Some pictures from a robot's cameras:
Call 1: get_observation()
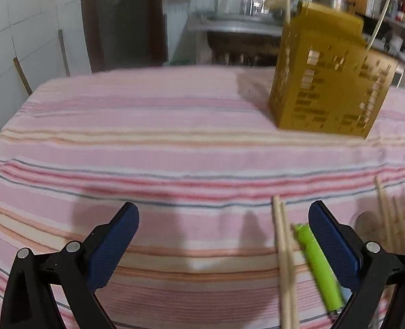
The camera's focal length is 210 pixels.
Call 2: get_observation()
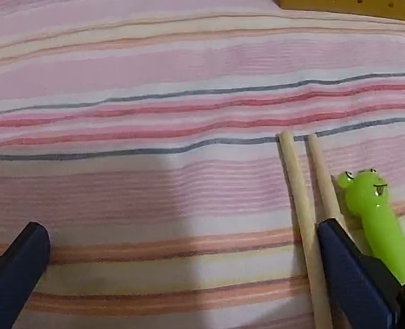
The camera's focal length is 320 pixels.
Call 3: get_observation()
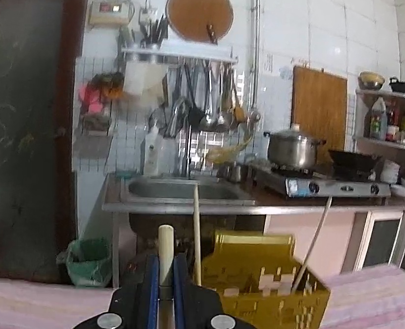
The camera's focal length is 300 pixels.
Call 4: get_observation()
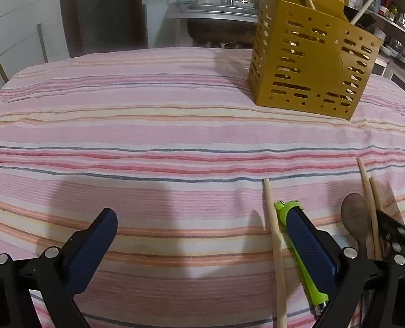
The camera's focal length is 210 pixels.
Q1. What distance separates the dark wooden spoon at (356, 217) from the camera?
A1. 5.3 inches

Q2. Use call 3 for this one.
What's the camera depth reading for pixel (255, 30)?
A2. 63.3 inches

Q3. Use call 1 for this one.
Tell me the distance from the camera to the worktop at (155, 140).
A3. 8.9 inches

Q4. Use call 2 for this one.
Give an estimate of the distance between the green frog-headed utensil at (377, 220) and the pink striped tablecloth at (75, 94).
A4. 5.8 inches

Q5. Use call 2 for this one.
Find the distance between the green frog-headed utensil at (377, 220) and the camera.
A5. 4.3 inches

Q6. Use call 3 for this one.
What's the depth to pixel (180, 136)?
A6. 59.7 inches

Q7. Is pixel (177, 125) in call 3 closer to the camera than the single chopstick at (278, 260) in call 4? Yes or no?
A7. no

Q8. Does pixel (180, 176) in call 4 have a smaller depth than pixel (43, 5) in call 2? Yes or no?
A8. yes

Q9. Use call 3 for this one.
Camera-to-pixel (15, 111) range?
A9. 53.5 inches

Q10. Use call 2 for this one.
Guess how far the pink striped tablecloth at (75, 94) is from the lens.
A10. 5.9 inches

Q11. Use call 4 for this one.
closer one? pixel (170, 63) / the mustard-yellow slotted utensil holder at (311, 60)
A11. the mustard-yellow slotted utensil holder at (311, 60)

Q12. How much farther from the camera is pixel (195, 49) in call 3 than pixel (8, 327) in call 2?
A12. 55.9 inches

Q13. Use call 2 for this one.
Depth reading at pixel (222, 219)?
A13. 4.7 inches

